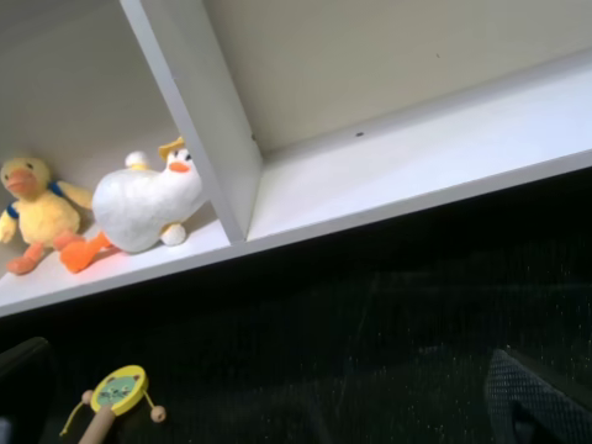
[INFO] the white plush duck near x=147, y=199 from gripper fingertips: 26.3 centimeters
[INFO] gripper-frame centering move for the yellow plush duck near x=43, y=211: left: 23.3 centimeters, down: 12.4 centimeters
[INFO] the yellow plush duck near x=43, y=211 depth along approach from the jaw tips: 32.3 centimeters
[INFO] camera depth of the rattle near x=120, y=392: 34.0 centimeters
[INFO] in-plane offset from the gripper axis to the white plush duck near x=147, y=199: left: 9.0 centimeters, down: 6.9 centimeters
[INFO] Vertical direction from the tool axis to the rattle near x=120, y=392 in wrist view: down
